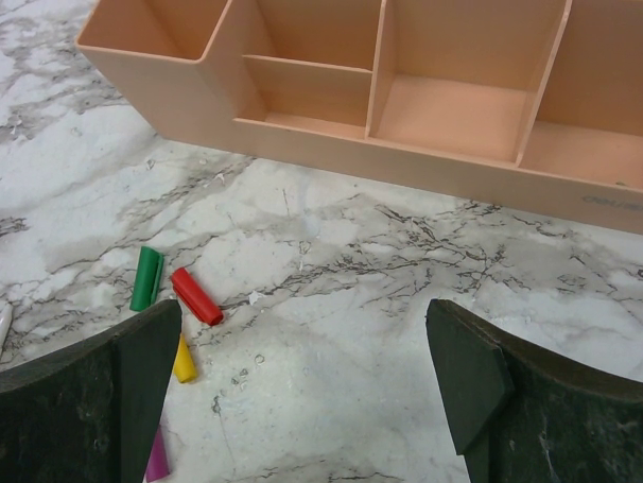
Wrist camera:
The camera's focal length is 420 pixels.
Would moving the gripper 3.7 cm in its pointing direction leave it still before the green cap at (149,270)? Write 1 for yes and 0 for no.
1
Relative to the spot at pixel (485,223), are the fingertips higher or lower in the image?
lower
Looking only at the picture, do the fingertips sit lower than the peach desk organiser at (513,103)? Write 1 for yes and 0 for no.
1
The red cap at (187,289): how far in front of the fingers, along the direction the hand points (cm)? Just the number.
6.6
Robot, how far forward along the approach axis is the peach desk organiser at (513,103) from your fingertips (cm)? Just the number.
13.4
